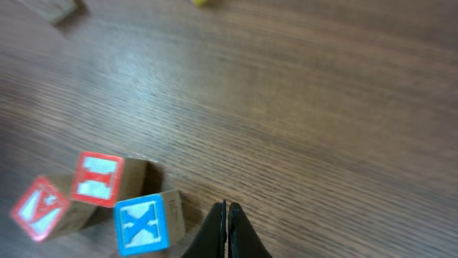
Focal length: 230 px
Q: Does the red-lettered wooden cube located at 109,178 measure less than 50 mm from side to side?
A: Yes.
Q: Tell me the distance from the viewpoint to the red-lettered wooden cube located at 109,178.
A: I'd estimate 0.139 m.
